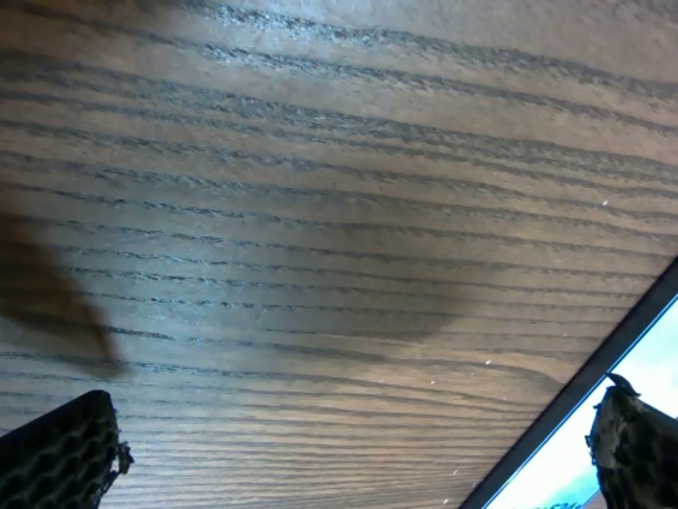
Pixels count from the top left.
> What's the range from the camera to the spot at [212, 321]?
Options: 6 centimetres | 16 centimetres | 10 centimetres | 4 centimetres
10 centimetres
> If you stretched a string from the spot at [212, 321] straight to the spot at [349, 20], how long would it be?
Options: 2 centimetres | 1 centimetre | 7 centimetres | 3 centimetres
7 centimetres
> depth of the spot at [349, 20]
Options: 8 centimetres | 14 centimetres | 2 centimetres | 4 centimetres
8 centimetres
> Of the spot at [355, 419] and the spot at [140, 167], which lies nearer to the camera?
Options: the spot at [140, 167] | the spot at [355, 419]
the spot at [140, 167]
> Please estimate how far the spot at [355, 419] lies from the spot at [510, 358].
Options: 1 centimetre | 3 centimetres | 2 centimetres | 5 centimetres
5 centimetres
